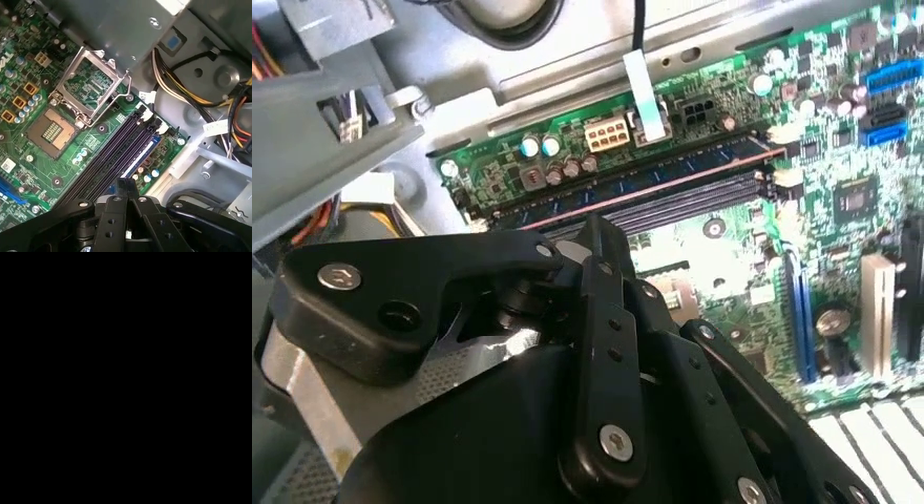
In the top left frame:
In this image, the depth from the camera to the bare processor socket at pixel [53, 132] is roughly 21.2 centimeters.
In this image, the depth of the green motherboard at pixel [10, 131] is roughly 20.8 centimeters.
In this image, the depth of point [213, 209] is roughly 22.9 centimeters.
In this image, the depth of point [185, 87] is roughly 23.2 centimeters.
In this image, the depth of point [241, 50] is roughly 22.8 centimeters.
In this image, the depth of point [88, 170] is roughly 21.3 centimeters.
